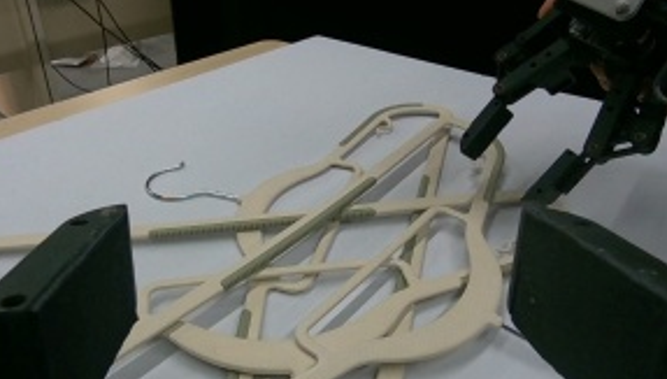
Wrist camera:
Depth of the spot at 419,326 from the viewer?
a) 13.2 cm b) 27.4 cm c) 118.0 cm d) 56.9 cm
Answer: b
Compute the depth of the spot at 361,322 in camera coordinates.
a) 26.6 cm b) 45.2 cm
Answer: a
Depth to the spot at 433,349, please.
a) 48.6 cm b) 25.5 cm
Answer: b
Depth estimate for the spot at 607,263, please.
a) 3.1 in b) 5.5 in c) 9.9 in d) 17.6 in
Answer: a
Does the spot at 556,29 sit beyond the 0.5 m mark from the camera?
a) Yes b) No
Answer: b
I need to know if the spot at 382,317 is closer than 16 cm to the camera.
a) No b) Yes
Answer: a
